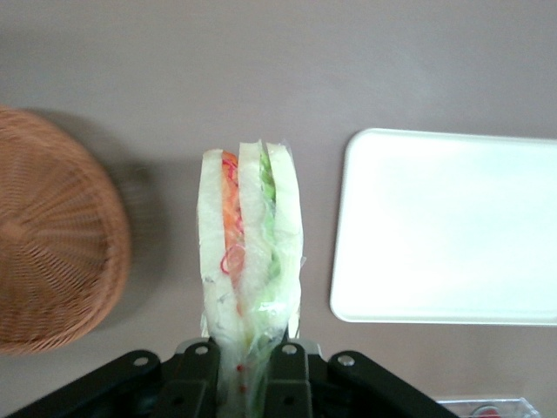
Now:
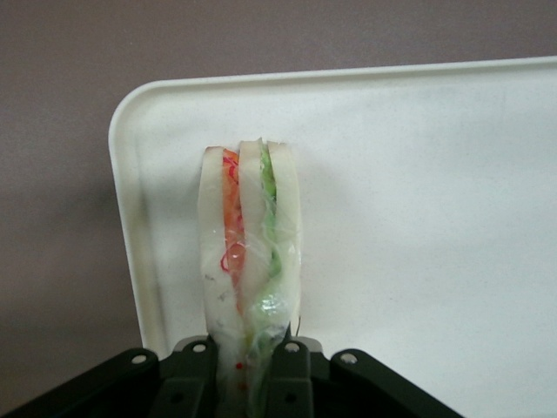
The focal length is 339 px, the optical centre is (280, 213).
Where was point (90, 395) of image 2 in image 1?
on the gripper
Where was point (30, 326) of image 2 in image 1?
hidden
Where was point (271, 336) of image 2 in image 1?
moved
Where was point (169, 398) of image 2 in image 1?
on the gripper
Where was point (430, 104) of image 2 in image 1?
[487, 147]
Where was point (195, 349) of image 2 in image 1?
on the gripper
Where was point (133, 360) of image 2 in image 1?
on the gripper
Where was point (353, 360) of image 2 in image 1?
on the gripper
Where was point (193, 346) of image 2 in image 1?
on the gripper
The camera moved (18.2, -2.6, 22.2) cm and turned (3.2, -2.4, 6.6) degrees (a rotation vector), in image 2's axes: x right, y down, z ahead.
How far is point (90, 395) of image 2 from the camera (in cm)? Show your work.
Same point in image 1: it moves with the camera, so can't triangulate
Depth by eye ≈ 9.2 cm
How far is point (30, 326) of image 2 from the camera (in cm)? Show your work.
Same point in image 1: hidden, so can't triangulate
Depth by eye ≈ 22.1 cm
